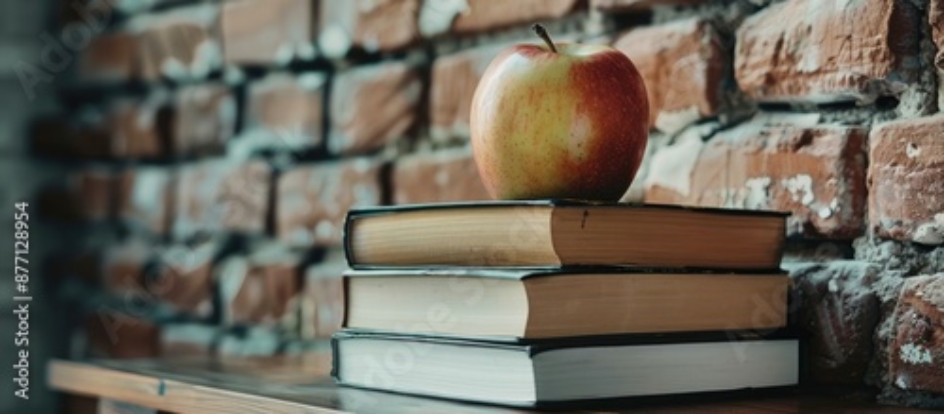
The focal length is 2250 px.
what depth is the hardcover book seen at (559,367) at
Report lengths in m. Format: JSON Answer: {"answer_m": 1.008}
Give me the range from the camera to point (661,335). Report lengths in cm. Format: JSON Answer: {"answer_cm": 104.8}
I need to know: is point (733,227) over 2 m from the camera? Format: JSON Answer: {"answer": false}
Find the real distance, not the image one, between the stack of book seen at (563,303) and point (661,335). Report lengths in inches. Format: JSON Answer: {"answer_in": 2.4}
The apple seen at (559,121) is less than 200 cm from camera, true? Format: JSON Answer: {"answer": true}
